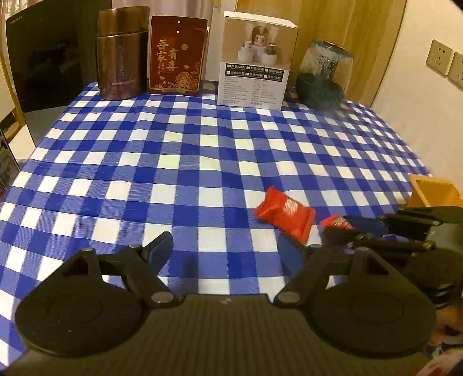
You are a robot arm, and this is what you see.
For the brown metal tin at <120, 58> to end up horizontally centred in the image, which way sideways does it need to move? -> right
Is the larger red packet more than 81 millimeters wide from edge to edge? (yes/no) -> no
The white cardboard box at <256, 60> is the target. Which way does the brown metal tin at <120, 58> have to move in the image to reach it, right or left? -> right
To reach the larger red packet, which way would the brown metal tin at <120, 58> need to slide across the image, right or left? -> right
